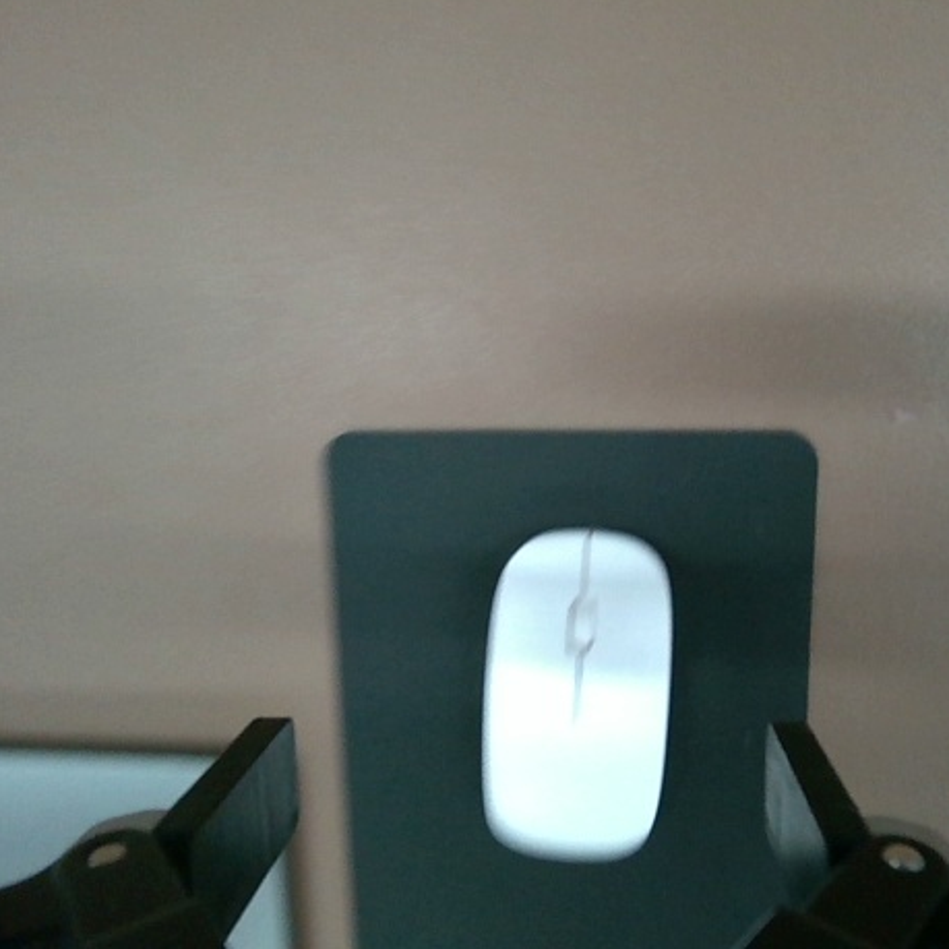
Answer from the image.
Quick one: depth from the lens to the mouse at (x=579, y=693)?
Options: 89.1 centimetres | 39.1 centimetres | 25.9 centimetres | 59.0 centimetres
25.9 centimetres

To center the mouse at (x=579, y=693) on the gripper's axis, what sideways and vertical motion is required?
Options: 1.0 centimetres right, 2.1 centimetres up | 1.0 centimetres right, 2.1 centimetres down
1.0 centimetres right, 2.1 centimetres down

